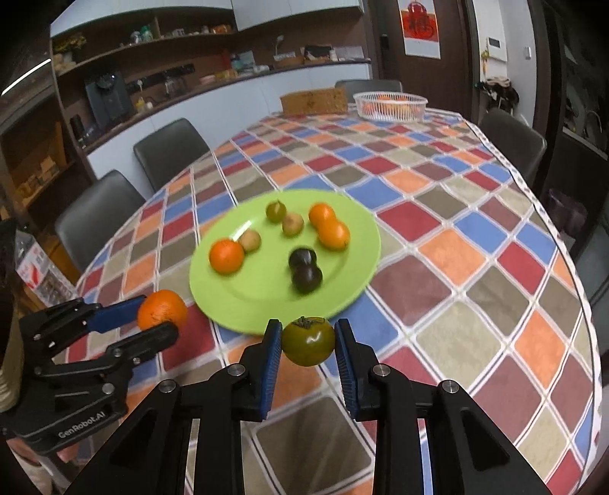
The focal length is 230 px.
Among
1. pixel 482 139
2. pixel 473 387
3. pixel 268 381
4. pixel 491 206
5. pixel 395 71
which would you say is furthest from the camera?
pixel 395 71

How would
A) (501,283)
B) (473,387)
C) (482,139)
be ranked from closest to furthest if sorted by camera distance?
(473,387), (501,283), (482,139)

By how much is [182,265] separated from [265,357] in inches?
10.16

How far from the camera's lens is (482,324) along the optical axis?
169 millimetres

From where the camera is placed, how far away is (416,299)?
202 millimetres

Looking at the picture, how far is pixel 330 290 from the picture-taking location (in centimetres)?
20.8

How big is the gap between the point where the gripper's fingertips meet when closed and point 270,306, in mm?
89

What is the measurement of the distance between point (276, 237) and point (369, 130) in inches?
18.80

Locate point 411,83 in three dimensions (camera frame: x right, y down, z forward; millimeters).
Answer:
(941, -1629, 1525)

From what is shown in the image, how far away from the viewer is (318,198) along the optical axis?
0.309 meters

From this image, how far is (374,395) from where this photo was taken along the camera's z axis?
7.0cm

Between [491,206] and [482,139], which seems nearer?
[491,206]

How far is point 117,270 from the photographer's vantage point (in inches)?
12.57

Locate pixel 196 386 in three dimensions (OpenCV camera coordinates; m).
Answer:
(-0.041, 0.045, 0.070)

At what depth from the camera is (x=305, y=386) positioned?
0.167 m

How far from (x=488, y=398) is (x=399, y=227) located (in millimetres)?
216

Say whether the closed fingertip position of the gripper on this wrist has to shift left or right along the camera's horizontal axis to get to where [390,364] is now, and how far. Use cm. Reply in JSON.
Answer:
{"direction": "right", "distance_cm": 6.5}

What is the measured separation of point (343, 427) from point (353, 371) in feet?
0.326

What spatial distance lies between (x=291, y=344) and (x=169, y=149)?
1.157 meters

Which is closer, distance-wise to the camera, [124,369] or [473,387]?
[124,369]

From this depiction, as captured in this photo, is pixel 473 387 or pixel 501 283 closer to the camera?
pixel 473 387

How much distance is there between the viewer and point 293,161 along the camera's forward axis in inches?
18.09

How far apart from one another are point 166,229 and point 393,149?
1.603ft

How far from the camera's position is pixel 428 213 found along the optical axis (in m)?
0.282

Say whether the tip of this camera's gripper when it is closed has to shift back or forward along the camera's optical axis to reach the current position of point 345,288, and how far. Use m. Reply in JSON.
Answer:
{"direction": "forward", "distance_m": 0.075}

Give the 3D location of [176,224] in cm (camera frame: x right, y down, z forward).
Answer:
(-23.8, -6.9, 37.3)

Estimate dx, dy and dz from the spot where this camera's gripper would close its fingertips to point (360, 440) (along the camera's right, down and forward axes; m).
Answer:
(0.037, 0.091, 0.001)
